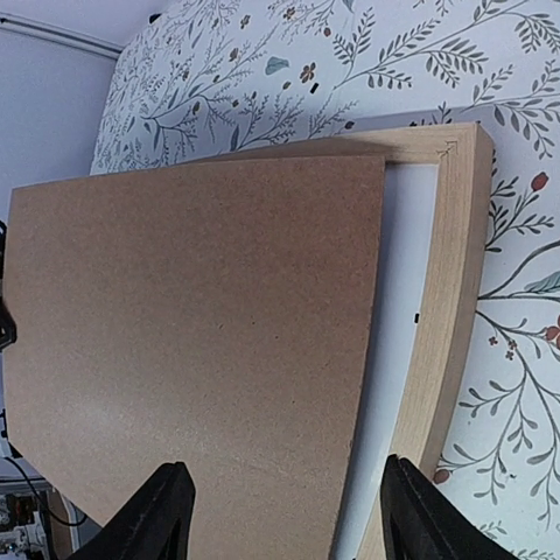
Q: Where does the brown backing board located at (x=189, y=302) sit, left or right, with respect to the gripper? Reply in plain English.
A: Left, as far as I can tell.
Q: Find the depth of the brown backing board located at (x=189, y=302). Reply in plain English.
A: Roughly 0.23 m.
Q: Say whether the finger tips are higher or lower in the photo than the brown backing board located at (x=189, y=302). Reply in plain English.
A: In the photo, the finger tips appear lower than the brown backing board located at (x=189, y=302).
